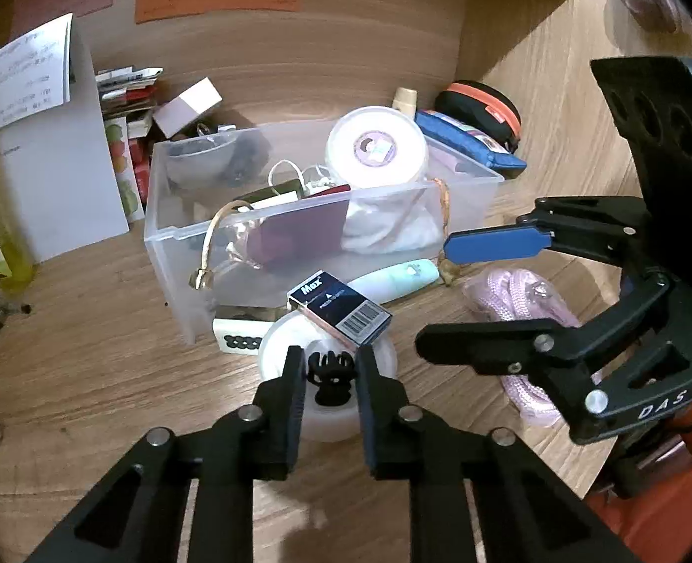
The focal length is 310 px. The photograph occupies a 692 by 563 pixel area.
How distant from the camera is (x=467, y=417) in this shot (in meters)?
0.147

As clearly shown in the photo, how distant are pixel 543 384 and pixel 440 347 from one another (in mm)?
41

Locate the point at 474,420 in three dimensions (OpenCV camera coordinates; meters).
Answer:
(0.071, 0.076, 0.145)

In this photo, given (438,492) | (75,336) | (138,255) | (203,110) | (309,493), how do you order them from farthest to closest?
(203,110) → (138,255) → (75,336) → (309,493) → (438,492)

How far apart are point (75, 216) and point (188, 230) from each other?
0.658 ft

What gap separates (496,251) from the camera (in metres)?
0.151

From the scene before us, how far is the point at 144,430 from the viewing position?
119 millimetres

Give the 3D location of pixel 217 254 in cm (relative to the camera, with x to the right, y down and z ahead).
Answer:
(-6.1, -1.3, 13.6)

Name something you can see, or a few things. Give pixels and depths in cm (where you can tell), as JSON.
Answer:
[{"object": "clear plastic bin", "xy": [167, 234]}, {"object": "mint green tube", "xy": [395, 280], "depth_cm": 20.5}, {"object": "blue pouch", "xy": [471, 142], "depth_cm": 36.6}, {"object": "white paper stand", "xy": [58, 174]}, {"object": "white round tub", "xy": [376, 147], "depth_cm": 18.5}, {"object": "orange-black case", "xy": [480, 104], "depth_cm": 37.6}]

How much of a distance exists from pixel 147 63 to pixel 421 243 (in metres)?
0.365

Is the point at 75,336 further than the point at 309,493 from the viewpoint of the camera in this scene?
Yes

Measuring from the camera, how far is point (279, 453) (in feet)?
0.219

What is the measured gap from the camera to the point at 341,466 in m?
0.124

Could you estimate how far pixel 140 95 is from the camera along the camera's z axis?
0.184 metres

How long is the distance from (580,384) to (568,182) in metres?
0.435

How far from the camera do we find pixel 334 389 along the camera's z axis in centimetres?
11.4

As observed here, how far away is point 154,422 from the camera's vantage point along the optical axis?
0.407ft

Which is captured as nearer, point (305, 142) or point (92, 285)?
point (92, 285)
